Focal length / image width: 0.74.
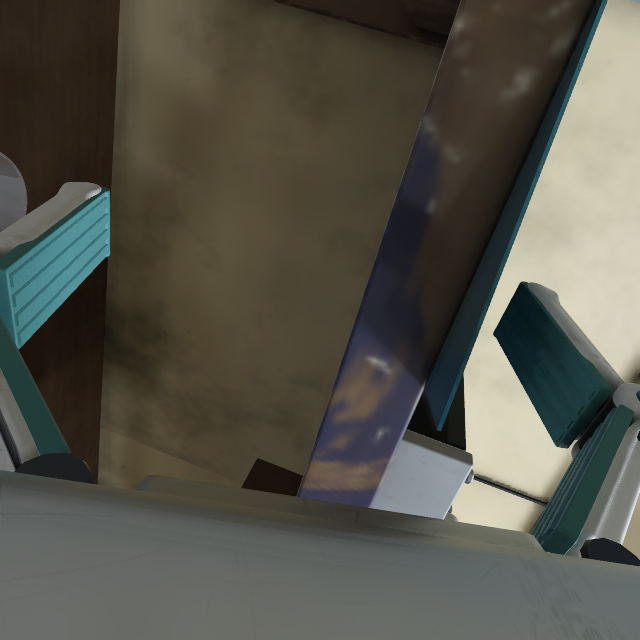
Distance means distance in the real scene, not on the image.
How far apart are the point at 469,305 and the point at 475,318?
18 mm

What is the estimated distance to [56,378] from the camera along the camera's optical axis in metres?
0.942

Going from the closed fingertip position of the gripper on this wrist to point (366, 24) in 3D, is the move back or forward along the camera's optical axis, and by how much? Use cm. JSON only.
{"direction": "forward", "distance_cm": 48.3}

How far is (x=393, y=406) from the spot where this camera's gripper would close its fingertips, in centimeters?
7.1

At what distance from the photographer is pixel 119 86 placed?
852 millimetres

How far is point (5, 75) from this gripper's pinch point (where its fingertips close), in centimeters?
66.9

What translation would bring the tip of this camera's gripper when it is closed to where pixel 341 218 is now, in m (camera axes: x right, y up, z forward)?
(0.039, 0.161, 0.678)

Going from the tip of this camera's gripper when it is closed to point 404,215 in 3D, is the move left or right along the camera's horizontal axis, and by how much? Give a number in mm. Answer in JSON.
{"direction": "right", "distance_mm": 30}

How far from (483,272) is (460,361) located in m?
0.033

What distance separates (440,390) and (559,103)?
92 millimetres

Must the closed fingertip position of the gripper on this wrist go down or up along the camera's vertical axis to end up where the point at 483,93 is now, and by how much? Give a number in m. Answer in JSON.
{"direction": "up", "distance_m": 0.050}

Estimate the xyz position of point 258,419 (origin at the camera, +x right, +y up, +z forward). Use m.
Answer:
(-0.140, -0.227, 1.088)

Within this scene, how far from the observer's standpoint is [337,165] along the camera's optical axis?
2.670ft

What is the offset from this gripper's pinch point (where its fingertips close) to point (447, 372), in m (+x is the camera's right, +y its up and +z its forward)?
(0.043, -0.037, -0.013)

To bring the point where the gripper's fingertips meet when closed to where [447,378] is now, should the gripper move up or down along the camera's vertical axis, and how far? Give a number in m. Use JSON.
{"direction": "down", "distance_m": 0.038}

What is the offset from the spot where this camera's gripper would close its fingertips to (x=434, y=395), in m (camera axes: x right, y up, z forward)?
(0.041, -0.046, -0.004)

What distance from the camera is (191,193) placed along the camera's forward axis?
0.902 metres

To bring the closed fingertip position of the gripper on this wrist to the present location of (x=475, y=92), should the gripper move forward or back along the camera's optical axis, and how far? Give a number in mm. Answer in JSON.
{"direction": "back", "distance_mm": 24}

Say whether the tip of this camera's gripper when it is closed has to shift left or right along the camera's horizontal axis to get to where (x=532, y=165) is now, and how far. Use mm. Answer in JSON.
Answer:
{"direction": "right", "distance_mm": 63}

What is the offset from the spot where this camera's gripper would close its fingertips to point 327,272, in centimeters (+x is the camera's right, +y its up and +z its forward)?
(1.5, 7.0, 72.7)
